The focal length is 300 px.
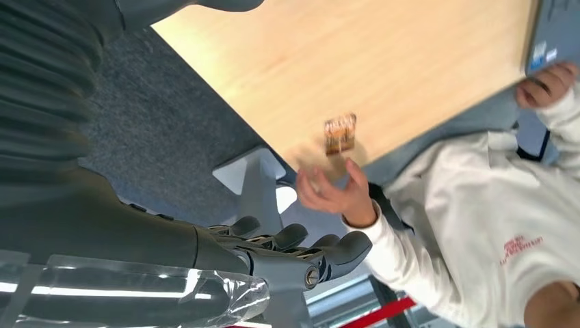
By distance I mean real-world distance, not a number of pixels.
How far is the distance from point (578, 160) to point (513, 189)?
115 millimetres

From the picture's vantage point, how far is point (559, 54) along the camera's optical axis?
0.430m

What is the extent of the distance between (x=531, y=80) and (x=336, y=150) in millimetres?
327

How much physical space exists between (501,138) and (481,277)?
10.67 inches

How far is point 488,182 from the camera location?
533 millimetres

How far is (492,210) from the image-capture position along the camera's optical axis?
518 millimetres

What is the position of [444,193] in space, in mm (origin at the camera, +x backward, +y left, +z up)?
(-565, -299, -50)

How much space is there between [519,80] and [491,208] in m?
0.219

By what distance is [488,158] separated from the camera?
0.551m

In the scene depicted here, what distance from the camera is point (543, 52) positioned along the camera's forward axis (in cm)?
42.0

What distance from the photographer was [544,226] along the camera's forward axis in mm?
477

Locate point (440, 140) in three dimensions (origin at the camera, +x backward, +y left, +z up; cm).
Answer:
(-59.0, -30.4, 5.6)

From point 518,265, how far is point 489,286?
0.189 ft

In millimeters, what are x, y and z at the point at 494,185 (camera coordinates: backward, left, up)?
(-527, -372, -32)

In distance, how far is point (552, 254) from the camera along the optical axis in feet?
1.512

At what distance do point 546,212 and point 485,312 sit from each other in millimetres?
196

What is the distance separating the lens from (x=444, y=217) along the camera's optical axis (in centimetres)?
55.5

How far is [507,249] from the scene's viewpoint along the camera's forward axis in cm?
48.9
